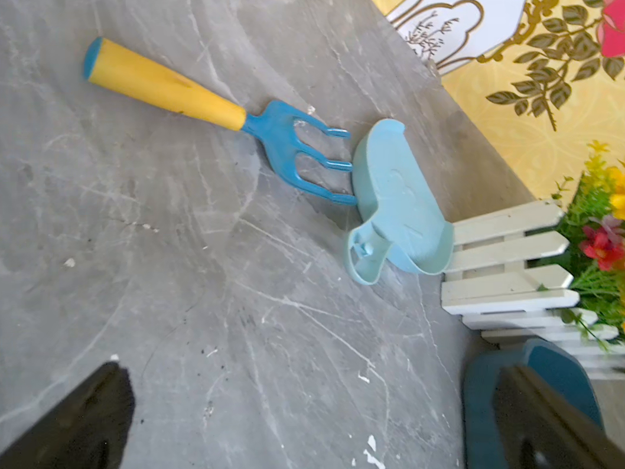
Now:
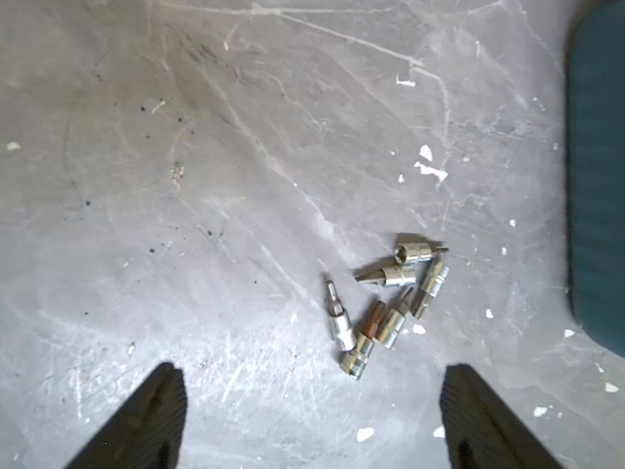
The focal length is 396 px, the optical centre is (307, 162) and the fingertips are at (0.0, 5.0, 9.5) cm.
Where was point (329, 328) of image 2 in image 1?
out of view
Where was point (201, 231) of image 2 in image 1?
out of view
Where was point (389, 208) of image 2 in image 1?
out of view
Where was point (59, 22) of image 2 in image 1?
[176, 277]
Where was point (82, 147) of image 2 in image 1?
[156, 371]
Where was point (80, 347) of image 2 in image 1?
out of view
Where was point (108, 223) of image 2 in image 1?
[148, 444]
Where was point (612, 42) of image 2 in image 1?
[490, 383]
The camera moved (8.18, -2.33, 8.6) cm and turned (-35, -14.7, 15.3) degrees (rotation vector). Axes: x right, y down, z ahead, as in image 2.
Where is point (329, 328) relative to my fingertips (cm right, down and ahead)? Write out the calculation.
Same point in image 1: out of view, so can't triangulate
Depth by eye ≈ 20.7 cm
Right of the camera ≈ 1.1 cm
Down from the camera ≈ 8.1 cm
From the fingertips = (right, down, depth) − fingertips = (1.1, 8.1, 20.7) − (0.0, 5.0, 9.5) = (1.1, 3.1, 11.2) cm
Would closing now pinch that exact spot? no
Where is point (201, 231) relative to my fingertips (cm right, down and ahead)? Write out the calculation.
Same point in image 1: out of view, so can't triangulate
Depth by eye ≈ 17.9 cm
Right of the camera ≈ -4.8 cm
Down from the camera ≈ 2.9 cm
From the fingertips = (right, down, depth) − fingertips = (-4.8, 2.9, 17.9) − (0.0, 5.0, 9.5) = (-4.8, -2.1, 8.4) cm
Would closing now pinch that exact spot? no
